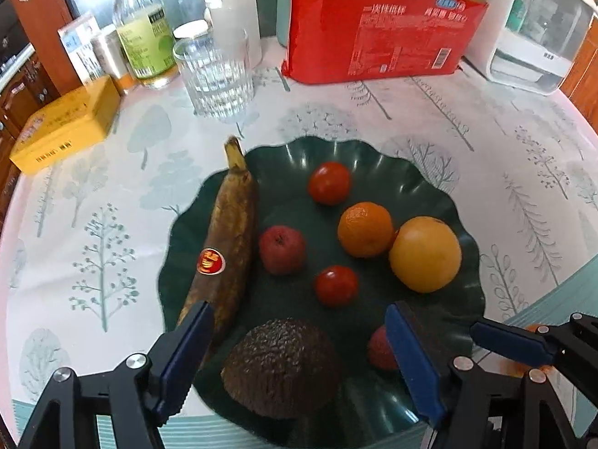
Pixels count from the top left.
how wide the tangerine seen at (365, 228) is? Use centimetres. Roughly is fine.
around 4 cm
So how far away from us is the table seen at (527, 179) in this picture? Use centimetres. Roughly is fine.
around 26 cm
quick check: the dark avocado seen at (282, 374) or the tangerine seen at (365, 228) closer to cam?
the dark avocado
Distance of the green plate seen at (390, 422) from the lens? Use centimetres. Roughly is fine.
around 14 cm
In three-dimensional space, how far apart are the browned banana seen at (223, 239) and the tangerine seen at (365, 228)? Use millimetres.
around 96 mm
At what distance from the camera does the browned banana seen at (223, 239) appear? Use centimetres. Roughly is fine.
around 18 cm
